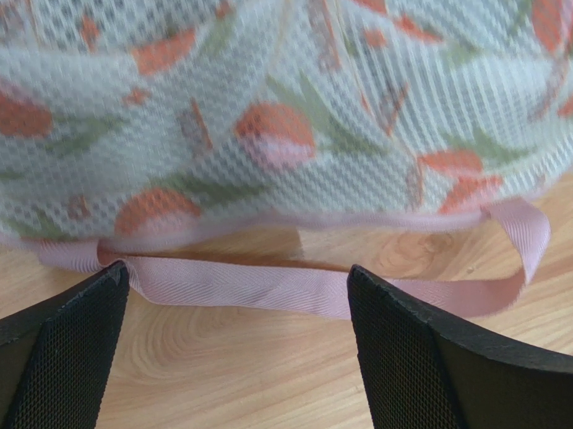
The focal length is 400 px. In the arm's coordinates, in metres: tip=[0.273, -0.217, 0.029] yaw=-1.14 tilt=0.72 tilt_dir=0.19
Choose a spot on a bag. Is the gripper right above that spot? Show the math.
Bag: at (227, 119)
Going straight down, the gripper lands at: (227, 262)
Error right in the image: about -0.007 m
Error up in the image: about 0.055 m
Image right, in the arm's axes = (cos(yaw), sin(yaw)) = (cos(-1.14), sin(-1.14)) = (0.418, -0.909)
Image up, in the arm's axes = (-sin(yaw), cos(yaw)) = (0.909, 0.418)
Move = error right * image right + error up * image up = -0.007 * (0.418, -0.909) + 0.055 * (0.909, 0.418) = (0.047, 0.029) m
Goal = tip + move = (0.273, -0.217) + (0.047, 0.029) = (0.320, -0.188) m
Length of the move = sqrt(0.047^2 + 0.029^2) = 0.055 m
Lined up (within 0.02 m)? 0.055 >= 0.02, so no
